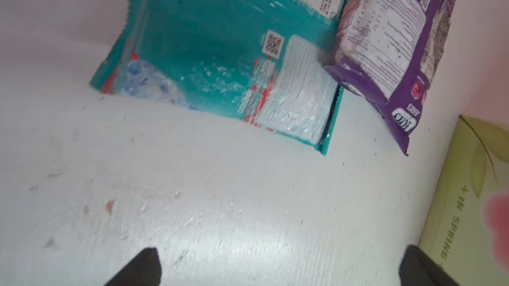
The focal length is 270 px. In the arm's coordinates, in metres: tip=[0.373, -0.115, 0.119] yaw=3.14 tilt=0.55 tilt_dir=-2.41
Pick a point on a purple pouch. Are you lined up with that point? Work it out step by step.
Purple pouch: at (398, 6)
Where the gripper would land: (214, 175)
Error right in the image ≈ 0.109 m
Error up in the image ≈ 0.106 m
Image right, in the arm's axes = (cos(yaw), sin(yaw)) = (cos(3.14), sin(3.14)) = (-1.000, 0.002)
Image up, in the arm's axes = (-sin(yaw), cos(yaw)) = (-0.002, -1.000)
Move = error right × image right + error up × image up = 0.109 × (-1.000, 0.002) + 0.106 × (-0.002, -1.000) = (-0.109, -0.106) m
Target = tip + move = (0.373, -0.115) + (-0.109, -0.106) = (0.264, -0.221) m
Distance to move = √((-0.109)² + (-0.106)²) = 0.152 m
Lined up (within 0.02 m)? 0.152 ≥ 0.02, so no
